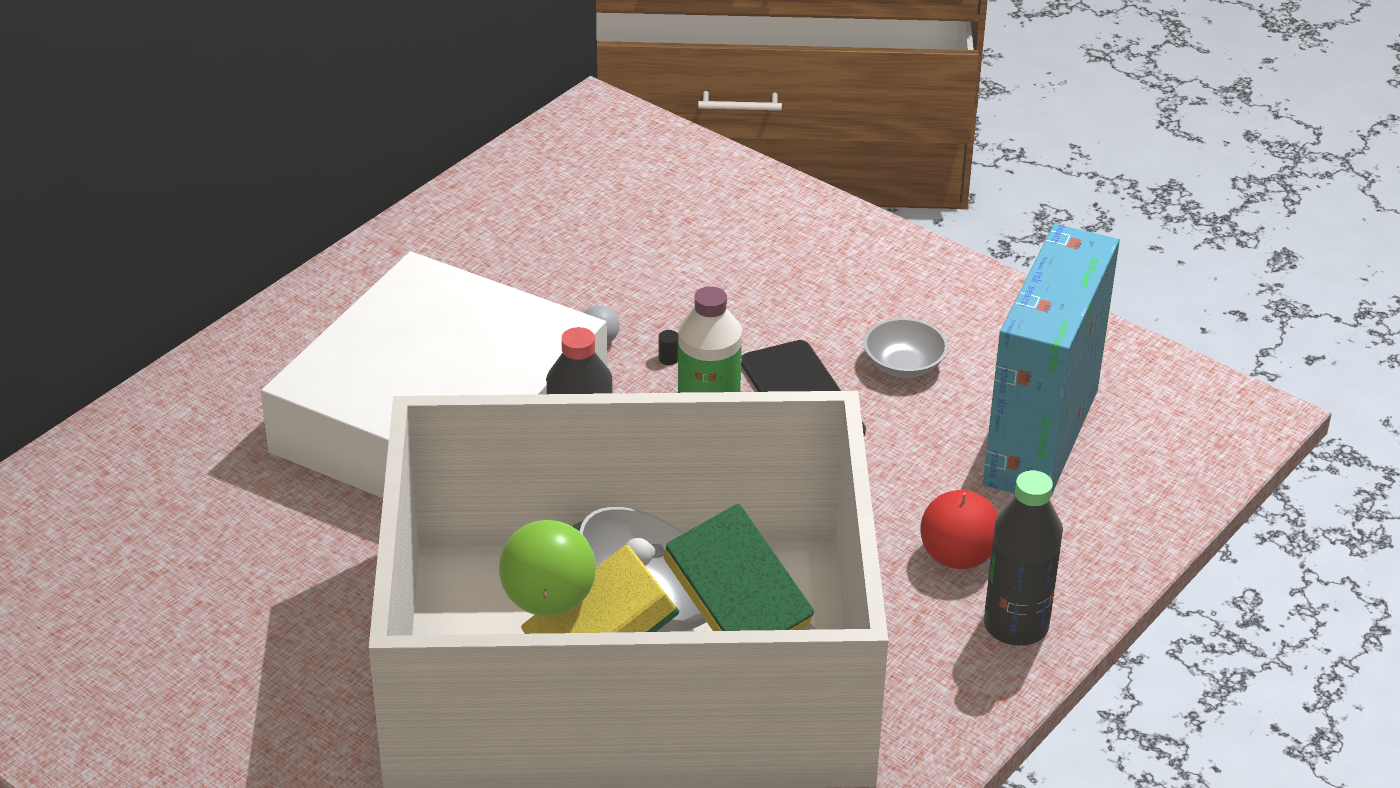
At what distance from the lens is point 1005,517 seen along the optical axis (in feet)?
6.963

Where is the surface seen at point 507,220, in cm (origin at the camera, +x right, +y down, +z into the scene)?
(-20.2, -18.2, 265.3)

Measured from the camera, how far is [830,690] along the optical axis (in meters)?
1.987

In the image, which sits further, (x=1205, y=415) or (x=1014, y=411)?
(x=1205, y=415)

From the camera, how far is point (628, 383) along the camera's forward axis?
245.2 cm

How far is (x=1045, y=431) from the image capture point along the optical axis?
2.275 metres

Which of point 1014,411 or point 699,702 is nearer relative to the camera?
point 699,702

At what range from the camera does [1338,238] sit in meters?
3.812

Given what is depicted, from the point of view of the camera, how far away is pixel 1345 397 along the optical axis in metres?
3.527

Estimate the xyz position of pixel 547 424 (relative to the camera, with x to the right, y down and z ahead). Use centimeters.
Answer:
(-13.1, 2.6, 217.9)

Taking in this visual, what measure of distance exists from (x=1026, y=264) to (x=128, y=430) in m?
1.721

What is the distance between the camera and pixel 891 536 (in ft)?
7.514

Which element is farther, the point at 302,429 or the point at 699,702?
the point at 302,429

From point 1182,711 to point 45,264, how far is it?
1.499 m

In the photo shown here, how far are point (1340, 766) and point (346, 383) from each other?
1.358 m

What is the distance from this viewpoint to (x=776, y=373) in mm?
2453

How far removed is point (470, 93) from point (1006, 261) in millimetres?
1277
